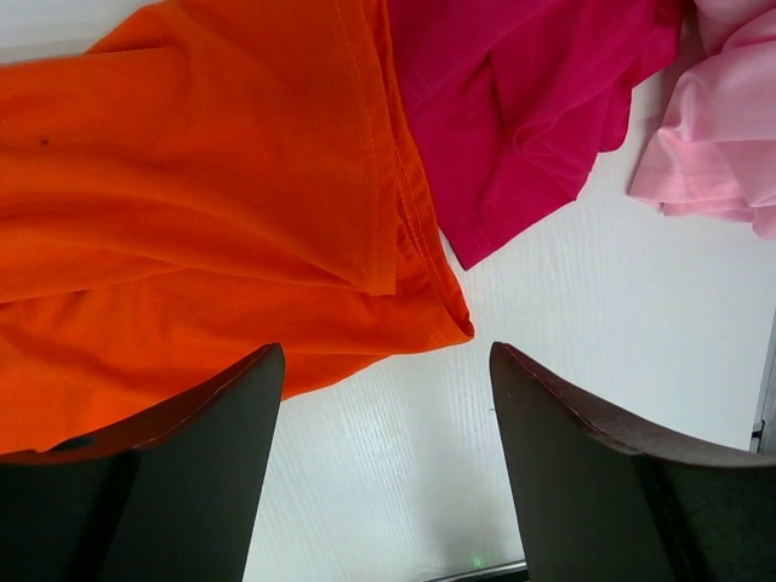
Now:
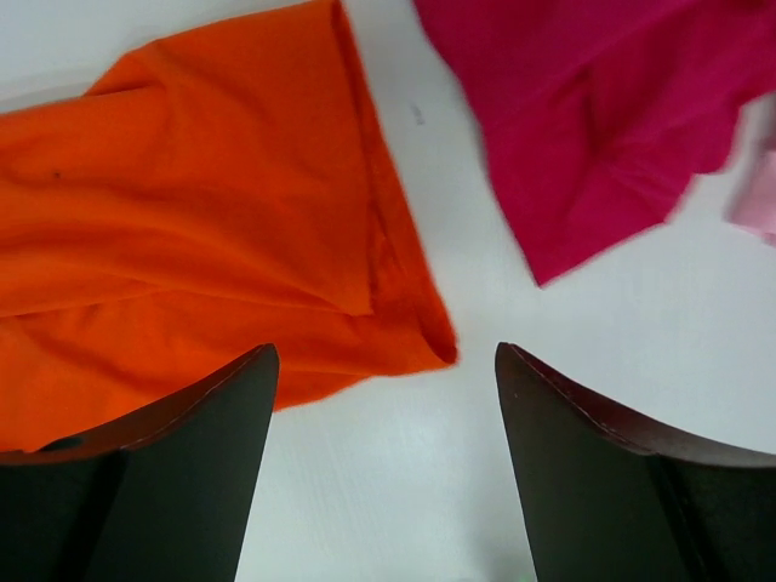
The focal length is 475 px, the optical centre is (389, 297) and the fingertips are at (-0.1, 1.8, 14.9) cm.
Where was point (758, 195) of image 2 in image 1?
[649, 168]
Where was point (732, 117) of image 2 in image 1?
[627, 98]
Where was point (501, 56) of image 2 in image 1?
[410, 45]
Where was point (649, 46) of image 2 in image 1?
[543, 34]
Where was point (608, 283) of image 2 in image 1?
[528, 260]
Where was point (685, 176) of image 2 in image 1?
[590, 156]
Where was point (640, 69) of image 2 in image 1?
[538, 56]
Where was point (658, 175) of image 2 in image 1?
[565, 155]
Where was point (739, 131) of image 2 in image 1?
[631, 111]
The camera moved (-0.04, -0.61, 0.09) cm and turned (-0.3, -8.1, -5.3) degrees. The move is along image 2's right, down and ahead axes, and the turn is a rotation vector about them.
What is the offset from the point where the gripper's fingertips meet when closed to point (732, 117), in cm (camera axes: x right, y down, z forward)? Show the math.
In image 1: (627, 98)
Lens distortion: small
Corrected for the turn = (627, 98) rotated by (0.3, 8.1, 5.3) degrees = (739, 105)
Shift in y = 105 - 117 = -12 px
Pixels from centre = 105 - 297 = -192 px
Depth = (focal length × move down - pixels from centre × move ahead) / shift = (475 × (-0.61) - (-192) × 0.09) / (-12) = (-289.75 - (-17.28)) / (-12) = -272.47 / (-12) = 22.7 cm
Right of the camera ≈ 16.6 cm
Down from the camera ≈ -8.8 cm
From the fingertips = (right, down, depth) - fingertips = (16.6, -8.8, 22.7) - (-0.1, 1.8, 14.9) = (16.7, -10.6, 7.8) cm
Between the fingers? no
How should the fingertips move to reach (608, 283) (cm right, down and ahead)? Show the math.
In image 1: (528, 260)
Lens distortion: small, but the parallax is too slight for a reliable depth
Estimated depth ≈ 29.6 cm
Right of the camera = (x - centre x) × depth / focal length = (608 - 389) × 29.6 / 475 = 13.6 cm
Down from the camera = (y - centre y) × depth / focal length = (283 - 297) × 29.6 / 475 = -0.9 cm
From the fingertips = (right, down, depth) - fingertips = (13.6, -0.9, 29.6) - (-0.1, 1.8, 14.9) = (13.7, -2.7, 14.7) cm
Between the fingers? no
